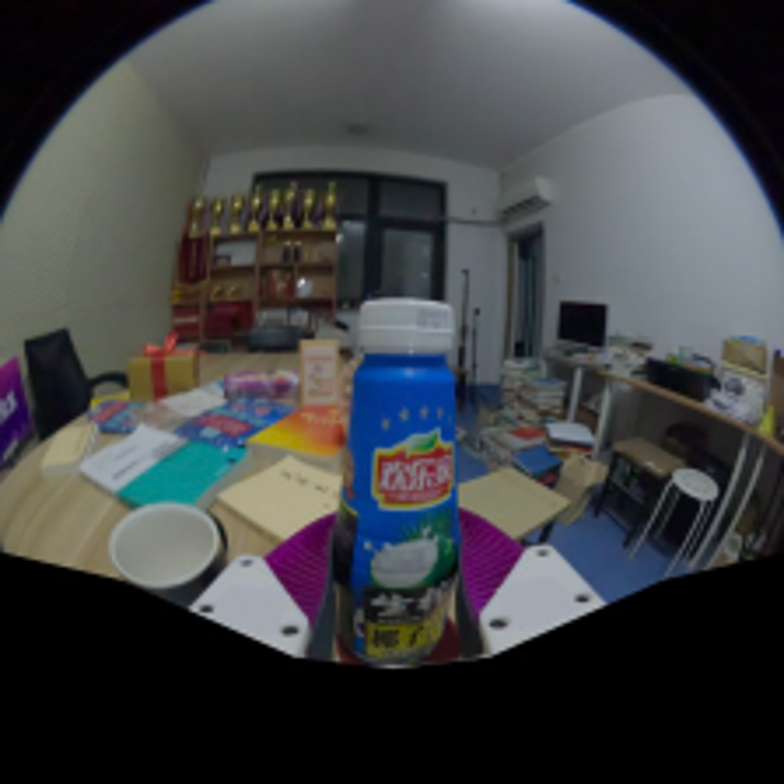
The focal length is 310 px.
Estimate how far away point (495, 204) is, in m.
3.324
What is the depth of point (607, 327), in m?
1.891
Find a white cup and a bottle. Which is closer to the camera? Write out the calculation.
White cup: at (166, 551), depth ≈ 12.6 cm
Bottle: at (397, 533), depth ≈ 9.2 cm
Comparison: 9.2 < 12.6
Closer: bottle
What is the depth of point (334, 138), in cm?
250.2
